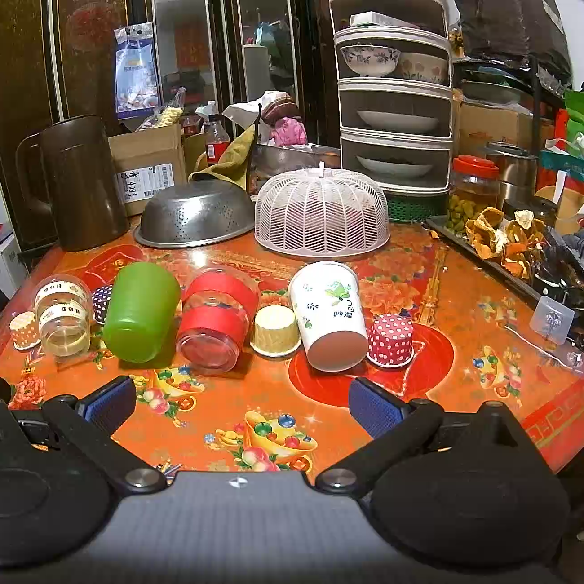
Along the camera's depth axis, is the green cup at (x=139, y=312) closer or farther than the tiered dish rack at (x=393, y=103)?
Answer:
Closer.
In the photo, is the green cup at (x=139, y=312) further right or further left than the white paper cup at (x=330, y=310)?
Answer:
Left.
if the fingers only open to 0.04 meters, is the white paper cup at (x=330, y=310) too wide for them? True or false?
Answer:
True.
